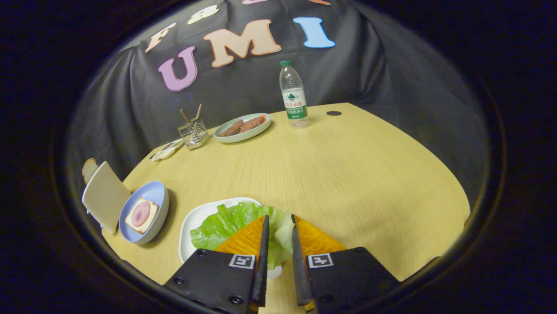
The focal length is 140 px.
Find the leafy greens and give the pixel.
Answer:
[235, 224]

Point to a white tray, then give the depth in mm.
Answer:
(196, 222), 184 mm

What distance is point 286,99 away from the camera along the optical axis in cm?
37.3

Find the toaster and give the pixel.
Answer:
(104, 196)

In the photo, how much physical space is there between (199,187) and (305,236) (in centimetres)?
26.3

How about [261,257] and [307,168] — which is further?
[307,168]

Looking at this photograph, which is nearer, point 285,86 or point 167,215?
point 167,215

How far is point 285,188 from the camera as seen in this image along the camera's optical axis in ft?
0.754

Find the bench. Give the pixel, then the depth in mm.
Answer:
(348, 174), 225 mm

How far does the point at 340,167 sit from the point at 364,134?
0.164 meters

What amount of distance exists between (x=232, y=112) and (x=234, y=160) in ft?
1.715

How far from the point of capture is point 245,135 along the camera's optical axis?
409 mm

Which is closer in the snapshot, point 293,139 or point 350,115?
point 293,139

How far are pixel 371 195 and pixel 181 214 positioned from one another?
0.334 metres

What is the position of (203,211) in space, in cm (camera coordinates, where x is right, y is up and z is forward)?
(-13.1, -9.4, 20.1)

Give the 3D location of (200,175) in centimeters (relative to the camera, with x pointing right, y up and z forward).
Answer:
(-20.0, -3.7, 31.2)

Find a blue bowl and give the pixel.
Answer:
(150, 196)

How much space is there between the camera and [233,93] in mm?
657

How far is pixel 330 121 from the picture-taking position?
1.420ft

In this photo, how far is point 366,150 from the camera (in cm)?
26.9

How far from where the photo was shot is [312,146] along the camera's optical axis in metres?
0.323

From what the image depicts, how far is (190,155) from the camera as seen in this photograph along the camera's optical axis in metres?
0.440
